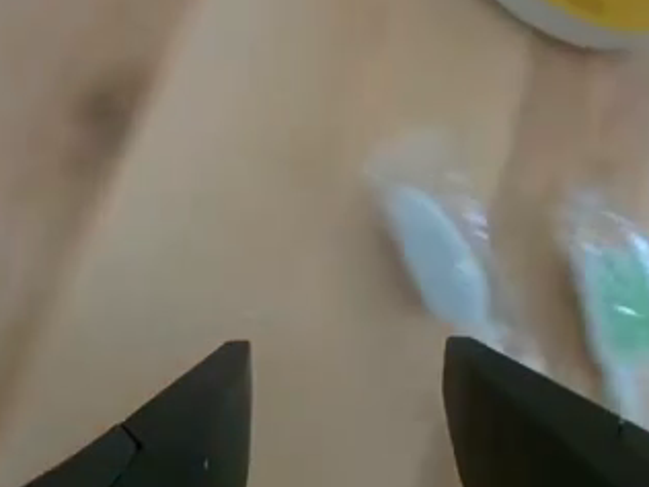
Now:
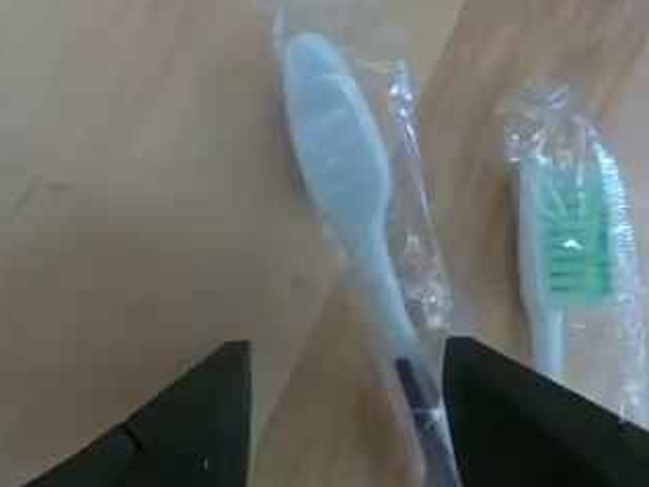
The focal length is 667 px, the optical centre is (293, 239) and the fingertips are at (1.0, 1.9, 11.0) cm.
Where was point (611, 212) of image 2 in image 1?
out of view
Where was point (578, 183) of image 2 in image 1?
[621, 263]
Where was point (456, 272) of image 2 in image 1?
[539, 345]
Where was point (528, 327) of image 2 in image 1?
[602, 381]
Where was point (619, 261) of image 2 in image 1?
out of view
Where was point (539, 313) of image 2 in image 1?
[607, 368]
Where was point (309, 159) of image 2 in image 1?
[424, 276]
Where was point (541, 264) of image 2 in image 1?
[602, 329]
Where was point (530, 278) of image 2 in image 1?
[595, 341]
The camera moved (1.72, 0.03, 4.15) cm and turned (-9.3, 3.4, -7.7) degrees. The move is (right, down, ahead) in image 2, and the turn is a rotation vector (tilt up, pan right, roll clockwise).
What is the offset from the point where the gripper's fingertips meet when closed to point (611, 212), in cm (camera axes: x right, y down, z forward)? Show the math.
Match in image 1: out of view, so can't triangulate
Estimated depth ~ 12.8 cm
Right of the camera = (x - centre x) * depth / focal length = (611 - 293) * 12.8 / 667 = 6.1 cm
Down from the camera = (y - centre y) * depth / focal length = (212 - 239) * 12.8 / 667 = -0.5 cm
From the fingertips = (right, down, depth) - fingertips = (6.1, -0.5, 12.8) - (1.0, 1.9, 11.0) = (5.1, -2.4, 1.8) cm
If I closed now, would that point be between the fingertips? no
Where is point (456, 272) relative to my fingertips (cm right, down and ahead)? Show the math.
Match in image 1: (539, 345)
Lens distortion: small
Without the rotation = (539, 345) rotated by (9.3, -3.4, 7.7) degrees = (483, 263)
Parallax in x = 483 - 456 = 27 px
Pixels from centre = 483 - 293 = 190 px
Depth = (focal length * move right - pixels from centre * move ahead) / parallax = (667 * 1.72 - 190 * 4.15) / 27 = (1147.24 - 788.5) / 27 = 358.74 / 27 = 13.3 cm
Right of the camera = (x - centre x) * depth / focal length = (456 - 293) * 13.3 / 667 = 3.3 cm
Down from the camera = (y - centre y) * depth / focal length = (272 - 239) * 13.3 / 667 = 0.7 cm
From the fingertips = (right, down, depth) - fingertips = (3.3, 0.7, 13.3) - (1.0, 1.9, 11.0) = (2.3, -1.2, 2.3) cm
If I closed now, would that point be between the fingertips? no
